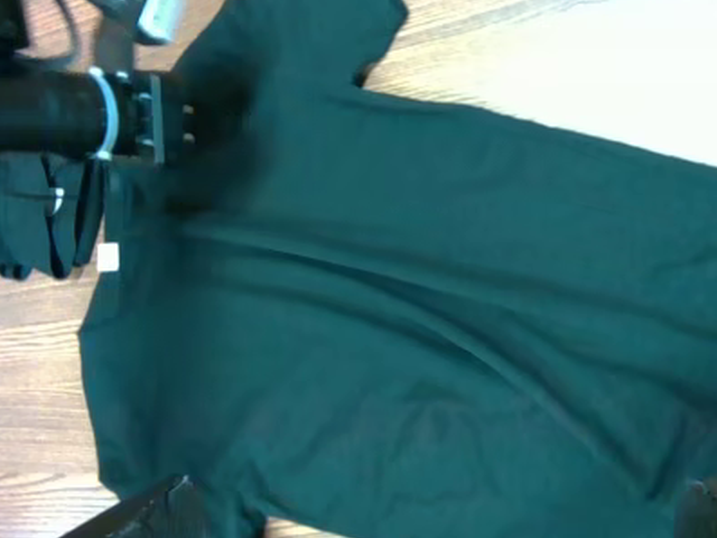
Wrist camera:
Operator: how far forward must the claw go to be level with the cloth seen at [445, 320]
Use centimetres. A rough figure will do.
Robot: 35 cm.
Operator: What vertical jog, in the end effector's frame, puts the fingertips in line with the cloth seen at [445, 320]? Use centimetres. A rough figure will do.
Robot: 15 cm down.
